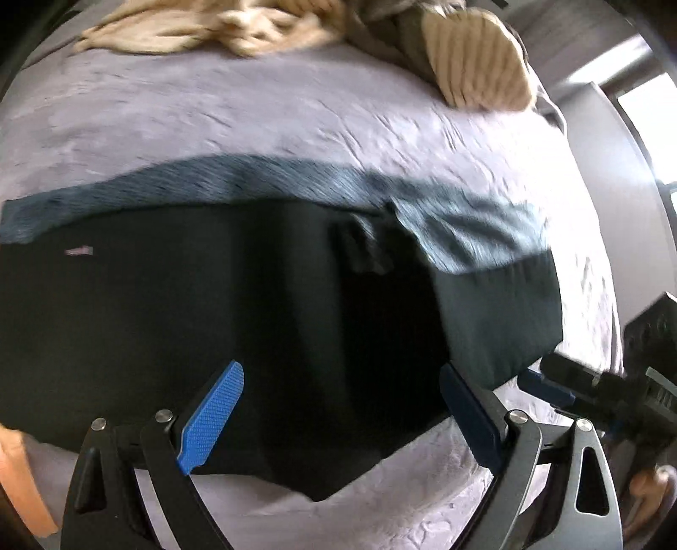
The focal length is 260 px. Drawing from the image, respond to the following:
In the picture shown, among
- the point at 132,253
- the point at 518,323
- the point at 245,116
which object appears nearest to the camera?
the point at 132,253

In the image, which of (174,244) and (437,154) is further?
(437,154)

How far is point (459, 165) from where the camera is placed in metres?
0.234

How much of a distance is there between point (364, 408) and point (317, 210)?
5.08 inches

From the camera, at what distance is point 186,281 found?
0.131 m

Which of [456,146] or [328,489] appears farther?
[456,146]

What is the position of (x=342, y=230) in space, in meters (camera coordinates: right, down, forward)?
(0.001, -0.038, 0.168)

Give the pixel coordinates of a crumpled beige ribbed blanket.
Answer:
(254, 26)

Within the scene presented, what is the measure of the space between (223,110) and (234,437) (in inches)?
9.37

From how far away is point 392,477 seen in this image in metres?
0.156

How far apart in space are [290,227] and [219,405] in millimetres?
111

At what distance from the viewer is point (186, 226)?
0.449ft

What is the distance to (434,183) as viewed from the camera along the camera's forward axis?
21.4 cm

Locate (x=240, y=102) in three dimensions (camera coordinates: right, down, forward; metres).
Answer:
(-0.086, -0.160, 0.171)

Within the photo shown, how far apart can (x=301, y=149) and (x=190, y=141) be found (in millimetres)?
89

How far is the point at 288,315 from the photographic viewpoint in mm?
145

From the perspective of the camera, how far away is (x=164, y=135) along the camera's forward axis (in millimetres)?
143

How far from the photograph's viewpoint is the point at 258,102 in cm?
17.7
